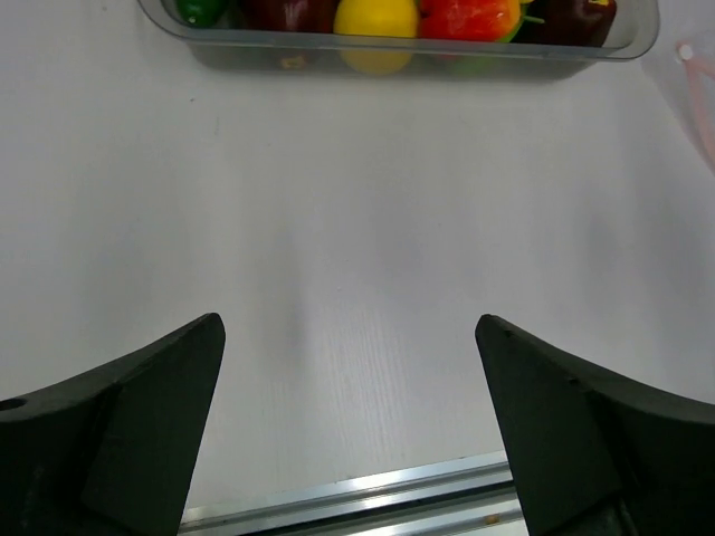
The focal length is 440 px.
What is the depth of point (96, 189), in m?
0.354
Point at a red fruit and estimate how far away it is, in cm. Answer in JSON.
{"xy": [448, 19], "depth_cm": 34.4}
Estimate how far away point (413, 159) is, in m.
0.412
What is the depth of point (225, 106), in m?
0.383
